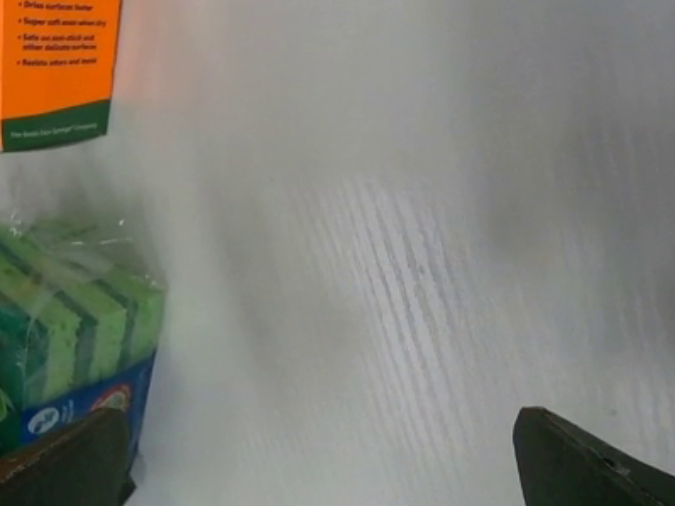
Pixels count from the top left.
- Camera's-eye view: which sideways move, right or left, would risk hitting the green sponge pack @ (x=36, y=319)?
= left
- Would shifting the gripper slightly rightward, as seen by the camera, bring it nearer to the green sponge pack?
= no
